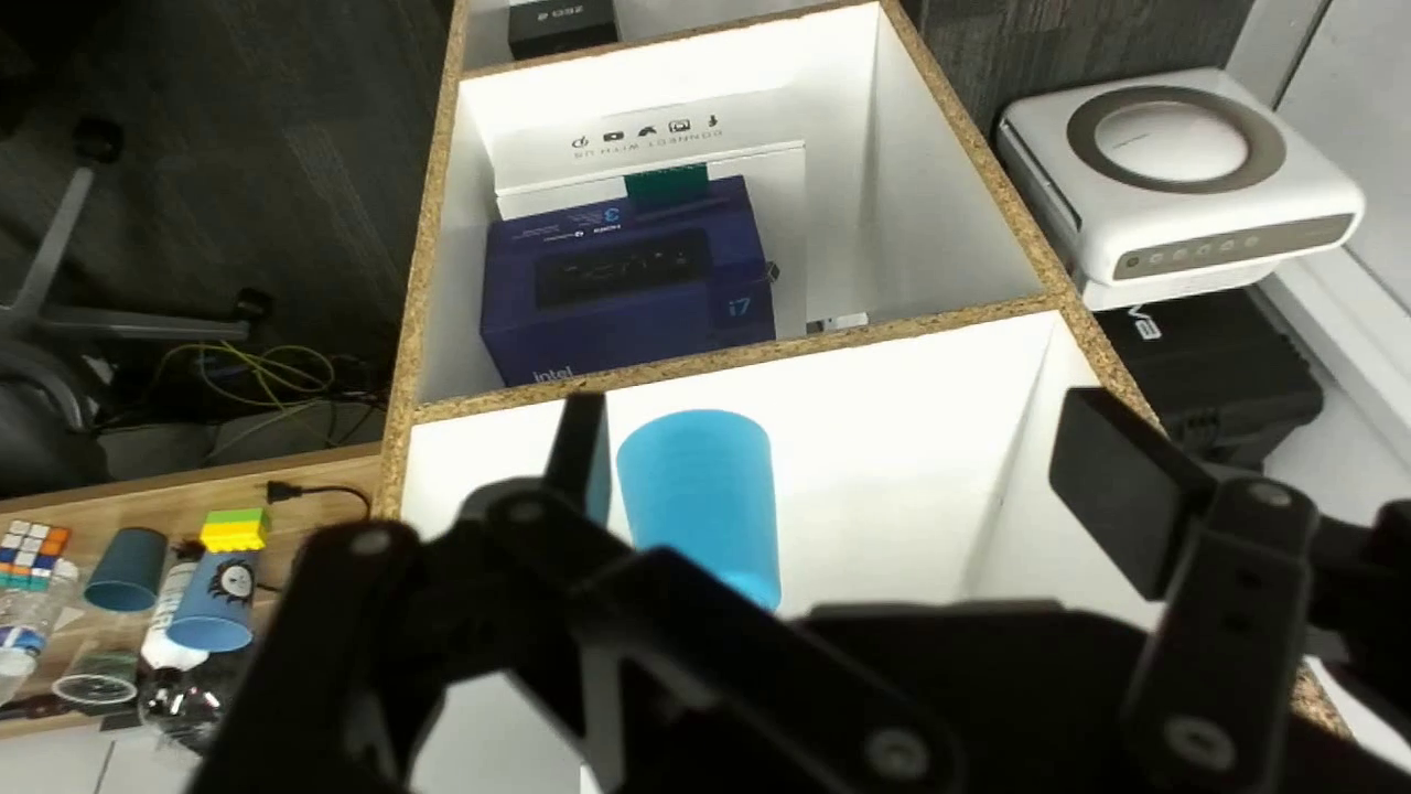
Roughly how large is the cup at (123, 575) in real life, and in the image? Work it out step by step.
Actual size ≈ 10.8 cm
Opposite edges: (115, 611), (136, 527)
Size in the image = √((136 - 115)² + (611 - 527)²) = 87 px
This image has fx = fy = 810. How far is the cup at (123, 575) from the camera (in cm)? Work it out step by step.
Depth = focal length × actual size / size in the image = 810 × 10.8 / 87 = 100.6 cm
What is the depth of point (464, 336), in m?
0.473
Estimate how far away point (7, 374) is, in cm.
119.2
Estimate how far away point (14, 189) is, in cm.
141.0
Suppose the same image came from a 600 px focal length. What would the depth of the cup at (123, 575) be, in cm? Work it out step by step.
Depth = focal length × actual size / size in the image = 600 × 10.8 / 87 = 74.5 cm
